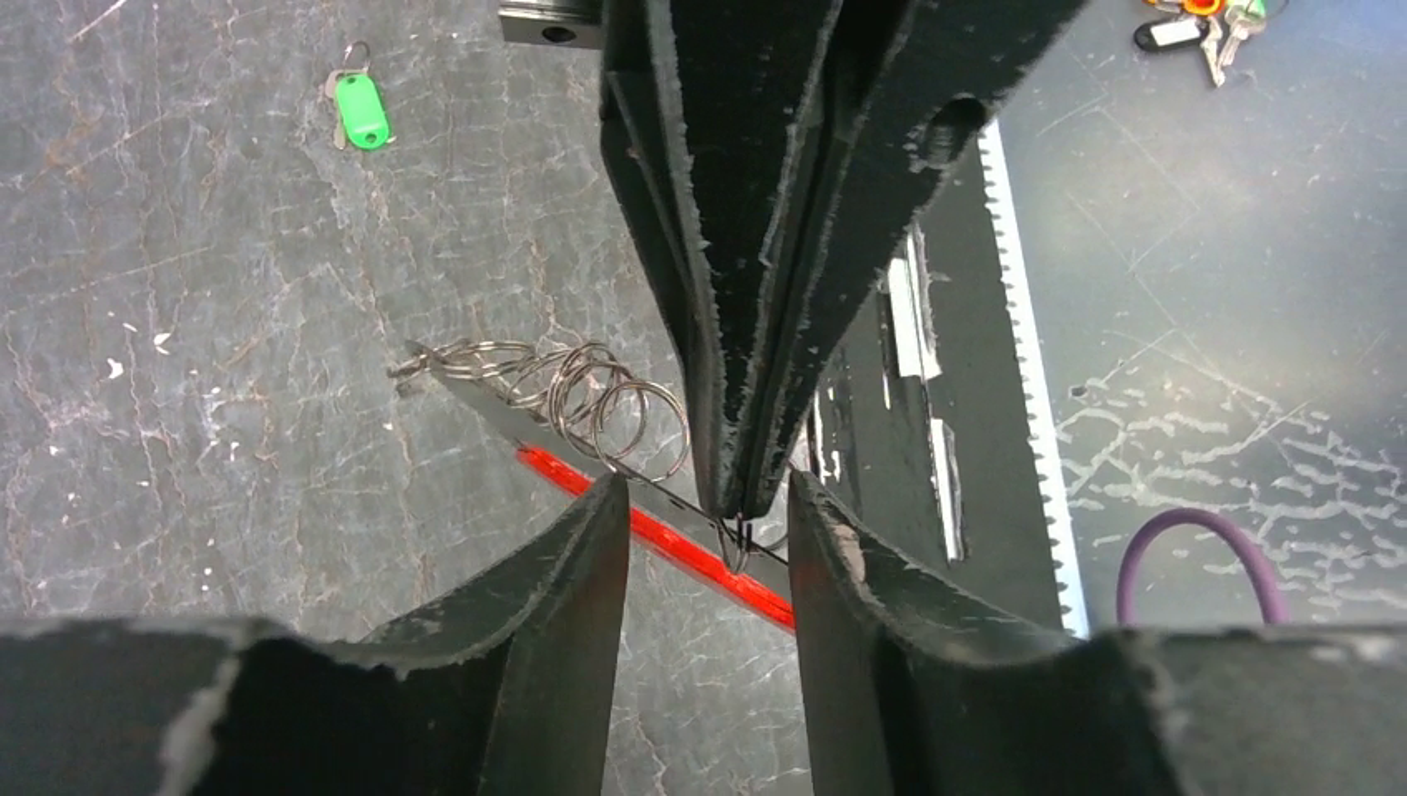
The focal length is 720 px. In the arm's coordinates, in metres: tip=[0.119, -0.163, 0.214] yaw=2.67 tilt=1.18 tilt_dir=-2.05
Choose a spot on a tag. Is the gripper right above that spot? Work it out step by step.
Tag: at (359, 98)
Spot straight below the gripper: (705, 489)
Offset right in the picture ~ -0.195 m
Offset up in the picture ~ 0.259 m
Picture right, in the arm's axes = (cos(yaw), sin(yaw)) = (cos(2.67), sin(2.67)) = (-0.891, 0.454)
Picture up, in the arm's axes = (-sin(yaw), cos(yaw)) = (-0.454, -0.891)
Move = offset right * picture right + offset up * picture up = -0.195 * (-0.891, 0.454) + 0.259 * (-0.454, -0.891) = (0.056, -0.319) m
Target = tip + move = (0.119, -0.163) + (0.056, -0.319) = (0.175, -0.482) m
Distance to move = sqrt(0.056**2 + (-0.319)**2) = 0.324 m
Lined up (within 0.02 m)? 0.324 >= 0.02, so no
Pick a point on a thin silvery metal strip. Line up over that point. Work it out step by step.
Thin silvery metal strip: at (1062, 506)
Spot straight below the gripper: (705, 489)
Offset right in the picture ~ 0.184 m
Offset up in the picture ~ 0.027 m (measured parallel to the ground, though from here the point appears below the landing spot)
Picture right, in the arm's axes = (cos(yaw), sin(yaw)) = (cos(2.67), sin(2.67)) = (-0.891, 0.454)
Picture up, in the arm's axes = (-sin(yaw), cos(yaw)) = (-0.454, -0.891)
Move = offset right * picture right + offset up * picture up = 0.184 * (-0.891, 0.454) + 0.027 * (-0.454, -0.891) = (-0.176, 0.059) m
Target = tip + move = (0.119, -0.163) + (-0.176, 0.059) = (-0.057, -0.104) m
Distance to move = sqrt((-0.176)**2 + 0.059**2) = 0.186 m
Lined up before moving (within 0.02 m)? 0.186 >= 0.02, so no
